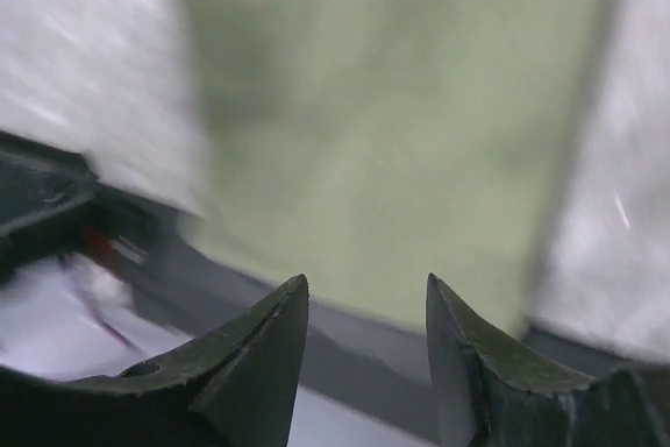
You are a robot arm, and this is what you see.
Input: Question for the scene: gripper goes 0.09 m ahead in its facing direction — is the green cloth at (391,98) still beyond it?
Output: Yep
